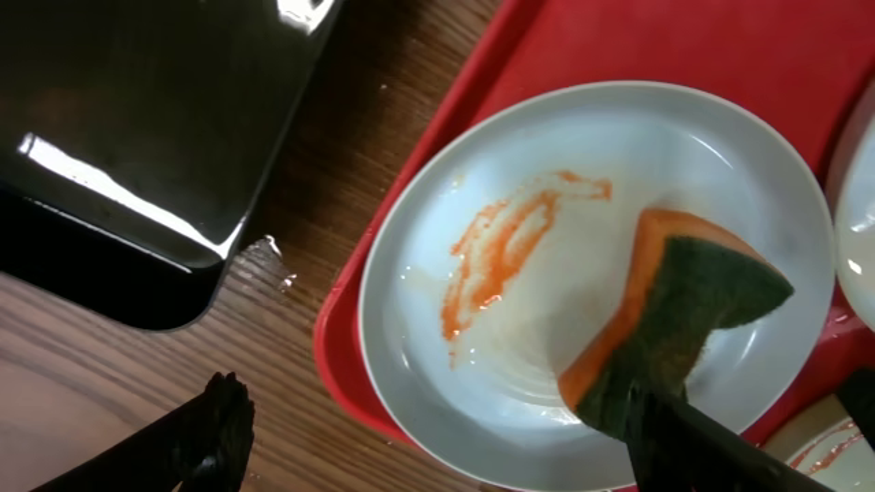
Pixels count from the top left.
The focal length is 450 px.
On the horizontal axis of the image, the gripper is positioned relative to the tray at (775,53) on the left.
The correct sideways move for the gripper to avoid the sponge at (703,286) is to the left.
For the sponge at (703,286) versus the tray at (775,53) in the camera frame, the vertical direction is down.
